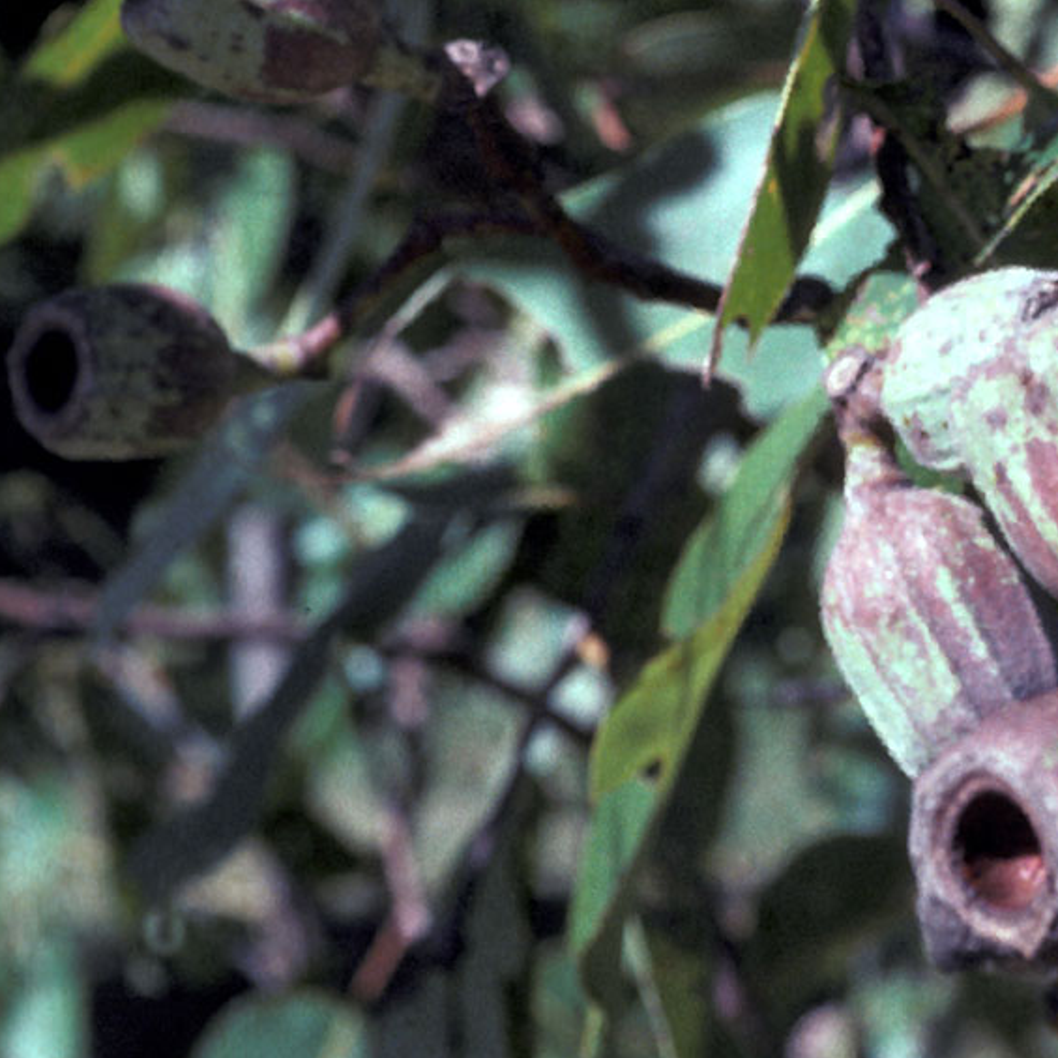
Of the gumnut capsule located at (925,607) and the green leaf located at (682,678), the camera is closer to the gumnut capsule.
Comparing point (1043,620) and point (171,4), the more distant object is point (171,4).
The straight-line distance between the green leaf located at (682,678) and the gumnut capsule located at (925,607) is 9.2 centimetres.
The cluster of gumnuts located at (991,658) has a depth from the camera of 27.1 centimetres.
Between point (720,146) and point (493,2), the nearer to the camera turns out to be point (720,146).
